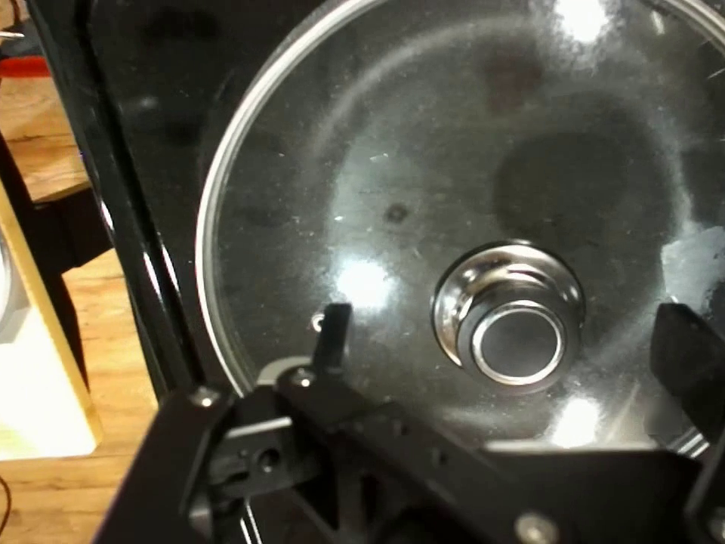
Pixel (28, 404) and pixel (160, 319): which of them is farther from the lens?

pixel (28, 404)

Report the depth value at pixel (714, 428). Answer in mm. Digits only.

124

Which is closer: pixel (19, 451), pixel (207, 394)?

pixel (207, 394)

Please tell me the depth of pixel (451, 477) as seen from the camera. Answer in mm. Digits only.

79

